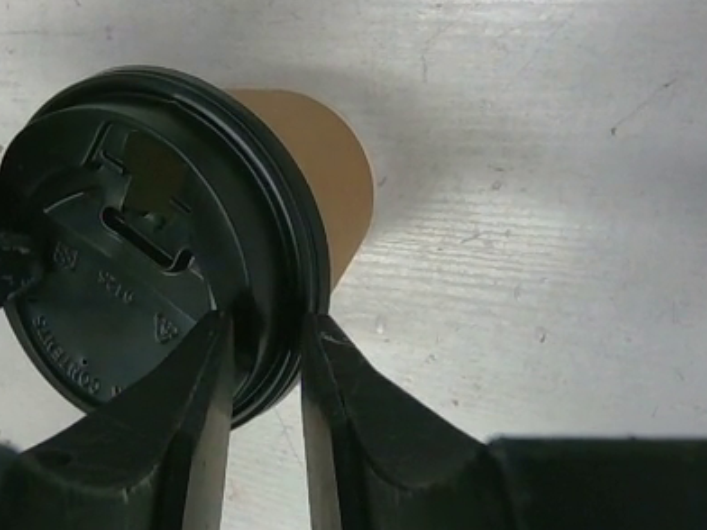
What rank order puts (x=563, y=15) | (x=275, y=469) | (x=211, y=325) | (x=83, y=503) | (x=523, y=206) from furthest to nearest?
(x=275, y=469) > (x=523, y=206) > (x=563, y=15) > (x=211, y=325) > (x=83, y=503)

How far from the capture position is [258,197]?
14.5 centimetres

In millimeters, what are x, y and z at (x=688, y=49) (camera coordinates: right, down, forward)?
(89, -58, 197)

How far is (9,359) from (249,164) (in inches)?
9.38

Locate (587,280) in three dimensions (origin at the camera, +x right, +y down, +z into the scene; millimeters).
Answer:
(71, 5, 226)

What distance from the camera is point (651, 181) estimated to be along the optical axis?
211 millimetres

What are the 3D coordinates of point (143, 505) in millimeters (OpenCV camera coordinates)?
(-15, 18, 51)

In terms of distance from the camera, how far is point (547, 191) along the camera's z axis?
22.1 cm

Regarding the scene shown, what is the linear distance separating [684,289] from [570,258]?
0.032 metres

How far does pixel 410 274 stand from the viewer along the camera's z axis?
9.63 inches

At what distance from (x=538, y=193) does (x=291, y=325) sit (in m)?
0.103

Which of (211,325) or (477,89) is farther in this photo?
(477,89)

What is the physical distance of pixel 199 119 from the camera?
0.477 feet

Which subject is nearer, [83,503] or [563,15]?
[83,503]

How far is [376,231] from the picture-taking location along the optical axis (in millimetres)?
243

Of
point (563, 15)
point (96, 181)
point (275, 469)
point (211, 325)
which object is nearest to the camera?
point (211, 325)

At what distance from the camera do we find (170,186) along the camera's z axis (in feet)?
0.471

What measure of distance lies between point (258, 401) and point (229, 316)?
29 millimetres

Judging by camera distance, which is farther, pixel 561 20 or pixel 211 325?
pixel 561 20

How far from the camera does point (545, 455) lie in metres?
0.035

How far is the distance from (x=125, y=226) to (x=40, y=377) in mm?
204

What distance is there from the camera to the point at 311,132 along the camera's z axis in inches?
7.87

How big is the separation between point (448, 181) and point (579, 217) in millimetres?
41
